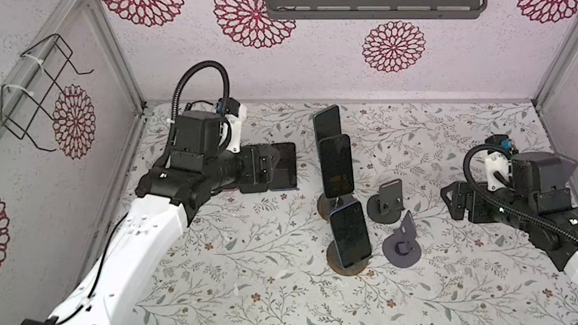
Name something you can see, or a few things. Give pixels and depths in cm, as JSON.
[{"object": "front phone on wooden stand", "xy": [349, 227], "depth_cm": 82.6}, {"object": "wooden round stand", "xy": [358, 266], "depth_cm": 91.4}, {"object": "tall black phone", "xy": [337, 167], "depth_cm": 95.0}, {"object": "rear black phone", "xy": [328, 122], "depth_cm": 100.5}]
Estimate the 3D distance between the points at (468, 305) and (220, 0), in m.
0.887
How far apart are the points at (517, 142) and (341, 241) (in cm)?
60.6
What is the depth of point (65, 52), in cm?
86.5
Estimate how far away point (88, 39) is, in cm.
103.6
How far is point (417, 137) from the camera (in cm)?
116.8
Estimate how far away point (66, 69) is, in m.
0.869
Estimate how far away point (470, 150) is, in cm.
66.4
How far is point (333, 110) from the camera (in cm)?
99.4
